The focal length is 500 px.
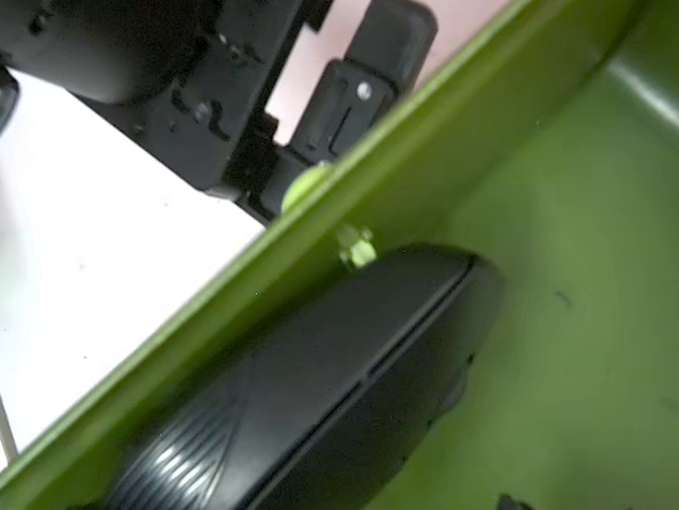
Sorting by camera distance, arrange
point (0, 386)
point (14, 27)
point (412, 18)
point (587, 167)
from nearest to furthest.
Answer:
1. point (14, 27)
2. point (412, 18)
3. point (587, 167)
4. point (0, 386)

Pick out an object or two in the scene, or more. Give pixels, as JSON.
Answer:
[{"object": "black mouse", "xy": [293, 412]}]

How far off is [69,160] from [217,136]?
225mm

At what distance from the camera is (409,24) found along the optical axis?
5.19 inches

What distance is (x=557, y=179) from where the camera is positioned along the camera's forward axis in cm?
16.5

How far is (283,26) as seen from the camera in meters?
0.118

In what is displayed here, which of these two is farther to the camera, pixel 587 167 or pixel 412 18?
pixel 587 167

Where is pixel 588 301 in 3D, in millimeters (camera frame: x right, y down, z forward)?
(76, 13, 161)

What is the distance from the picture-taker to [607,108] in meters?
0.167

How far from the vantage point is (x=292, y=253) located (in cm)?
9.2

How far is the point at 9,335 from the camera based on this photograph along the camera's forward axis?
0.947 feet

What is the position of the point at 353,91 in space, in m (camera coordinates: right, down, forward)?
(0.003, -0.040, 0.132)

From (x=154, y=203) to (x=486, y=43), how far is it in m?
0.244

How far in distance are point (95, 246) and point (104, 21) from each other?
0.218 metres

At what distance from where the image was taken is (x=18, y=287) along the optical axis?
292 millimetres

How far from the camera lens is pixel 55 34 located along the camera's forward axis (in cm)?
9.6

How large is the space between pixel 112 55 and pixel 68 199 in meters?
0.220

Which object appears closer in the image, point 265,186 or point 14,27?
point 14,27
